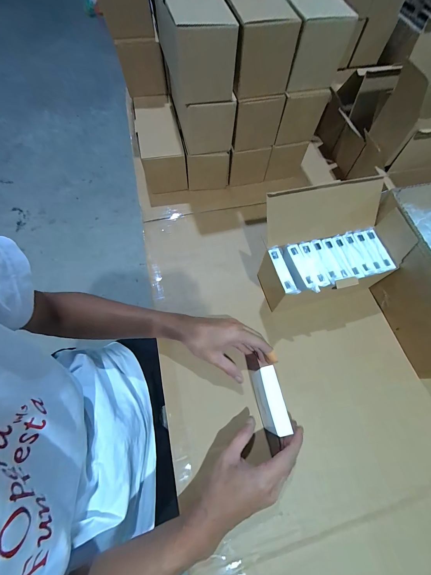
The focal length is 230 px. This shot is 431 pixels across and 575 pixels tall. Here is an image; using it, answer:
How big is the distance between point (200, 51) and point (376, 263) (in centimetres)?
43.0

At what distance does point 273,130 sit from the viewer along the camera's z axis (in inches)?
18.79

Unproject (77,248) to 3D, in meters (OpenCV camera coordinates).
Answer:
(-0.821, -0.234, 1.406)

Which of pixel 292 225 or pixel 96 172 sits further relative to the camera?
pixel 96 172

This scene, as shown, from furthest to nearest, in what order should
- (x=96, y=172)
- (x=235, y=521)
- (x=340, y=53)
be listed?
(x=96, y=172), (x=340, y=53), (x=235, y=521)

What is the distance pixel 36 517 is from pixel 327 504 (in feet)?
1.22

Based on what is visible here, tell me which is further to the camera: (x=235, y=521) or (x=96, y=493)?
(x=96, y=493)

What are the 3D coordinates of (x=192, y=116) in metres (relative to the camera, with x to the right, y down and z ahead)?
(-0.041, -0.313, 0.419)

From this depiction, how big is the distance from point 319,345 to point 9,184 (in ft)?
6.71

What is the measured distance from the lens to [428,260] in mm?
339

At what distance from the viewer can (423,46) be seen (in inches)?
14.44

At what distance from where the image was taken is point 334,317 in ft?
1.47

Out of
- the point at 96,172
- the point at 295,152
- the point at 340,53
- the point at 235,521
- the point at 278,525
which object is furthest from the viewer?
the point at 96,172

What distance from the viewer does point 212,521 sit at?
27.9 cm

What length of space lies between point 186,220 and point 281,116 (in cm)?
28.6

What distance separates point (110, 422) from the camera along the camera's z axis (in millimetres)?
387

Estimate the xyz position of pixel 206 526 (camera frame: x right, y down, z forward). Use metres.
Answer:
(-0.010, 0.282, 0.277)

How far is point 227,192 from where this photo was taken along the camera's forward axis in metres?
0.58

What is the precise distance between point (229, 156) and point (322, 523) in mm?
665

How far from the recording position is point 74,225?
1474mm

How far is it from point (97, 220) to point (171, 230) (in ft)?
3.84

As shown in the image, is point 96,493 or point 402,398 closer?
point 96,493

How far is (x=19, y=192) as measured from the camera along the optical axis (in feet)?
5.04
